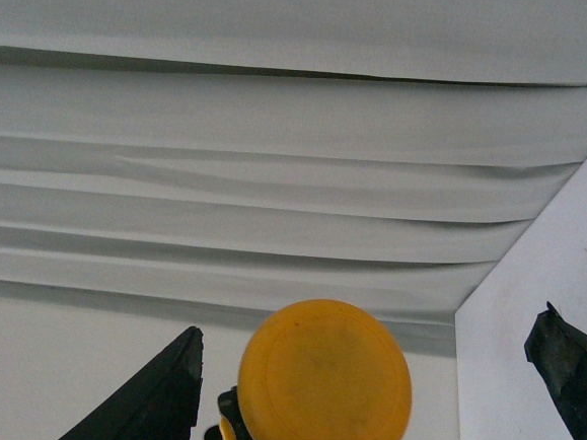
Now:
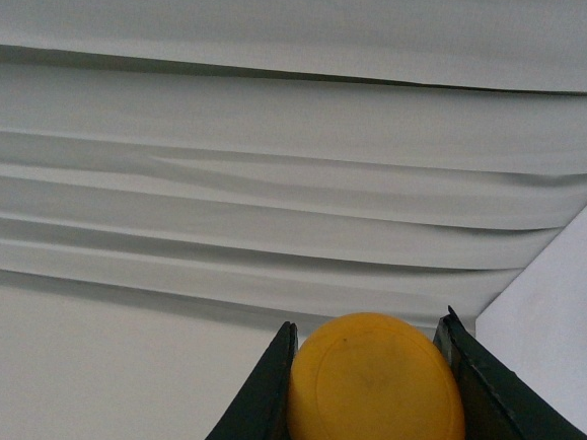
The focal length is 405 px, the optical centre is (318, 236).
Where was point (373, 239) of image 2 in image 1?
[349, 235]
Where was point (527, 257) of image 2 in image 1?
[501, 249]
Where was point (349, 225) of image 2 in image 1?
[324, 222]
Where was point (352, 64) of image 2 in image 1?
[317, 58]
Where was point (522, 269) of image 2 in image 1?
[497, 261]
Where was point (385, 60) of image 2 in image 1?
[350, 54]
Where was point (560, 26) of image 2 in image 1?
[517, 20]
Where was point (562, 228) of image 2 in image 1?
[532, 220]
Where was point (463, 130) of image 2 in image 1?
[431, 123]
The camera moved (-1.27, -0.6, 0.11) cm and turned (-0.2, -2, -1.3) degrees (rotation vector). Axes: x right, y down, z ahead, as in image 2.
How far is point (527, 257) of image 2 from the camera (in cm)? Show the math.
Same point in image 1: (501, 249)
Lens distortion: small
Without the rotation = (501, 249) rotated by (0.2, 2, 1.3) degrees = (518, 252)
Parallax in x = 518 - 527 = -9 px, too small to triangulate
Depth ≈ 57.9 cm
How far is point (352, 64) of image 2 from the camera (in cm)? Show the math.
Same point in image 1: (317, 58)
Lens distortion: small
Without the rotation = (317, 58) rotated by (0.2, 2, 1.3) degrees = (335, 56)
Parallax in x = 335 - 352 = -17 px
Pixels from centre = 335 - 318 = 17 px
Depth = (focal length · move right - pixels from centre · move ahead) / parallax = (405 · (-1.27) - 17 · 0.11) / (-17) = (-514.35 - 1.87) / (-17) = -516.22 / (-17) = 30.4 cm
